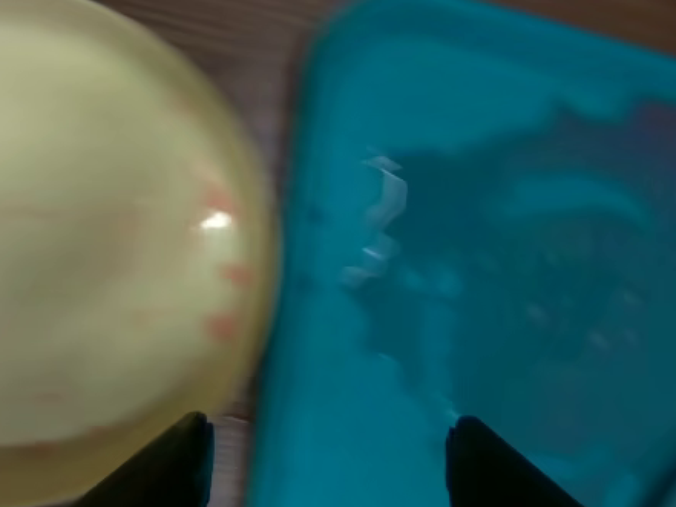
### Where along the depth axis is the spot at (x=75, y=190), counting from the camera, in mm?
191

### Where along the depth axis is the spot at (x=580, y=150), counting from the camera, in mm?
256

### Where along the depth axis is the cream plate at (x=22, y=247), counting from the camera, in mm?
189

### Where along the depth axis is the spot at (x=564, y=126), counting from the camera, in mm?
253

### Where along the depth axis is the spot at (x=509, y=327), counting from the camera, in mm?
252

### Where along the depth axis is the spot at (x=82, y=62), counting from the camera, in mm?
180

